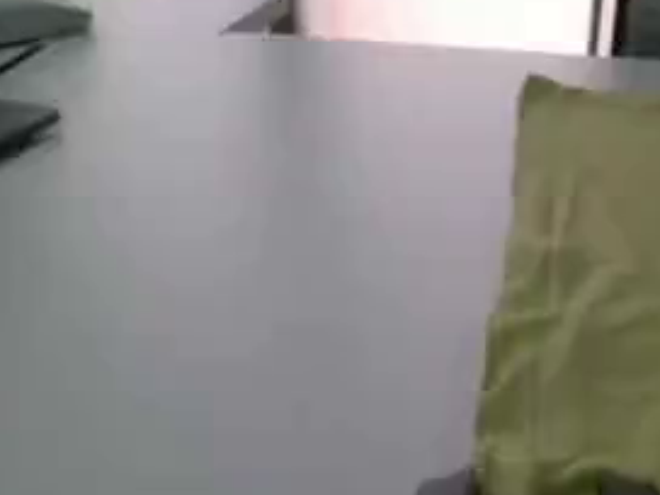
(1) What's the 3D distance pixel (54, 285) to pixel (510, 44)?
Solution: roughly 154.7 cm
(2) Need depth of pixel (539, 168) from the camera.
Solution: roughly 42.3 cm
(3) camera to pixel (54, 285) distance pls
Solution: roughly 34.5 cm
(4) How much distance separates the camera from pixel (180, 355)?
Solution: roughly 29.5 cm
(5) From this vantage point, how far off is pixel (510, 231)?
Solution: roughly 35.6 cm
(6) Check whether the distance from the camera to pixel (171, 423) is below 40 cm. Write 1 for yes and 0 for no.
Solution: 1
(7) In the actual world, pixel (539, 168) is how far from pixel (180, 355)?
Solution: roughly 22.3 cm
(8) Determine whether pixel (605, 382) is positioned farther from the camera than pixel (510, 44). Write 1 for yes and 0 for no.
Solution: 0
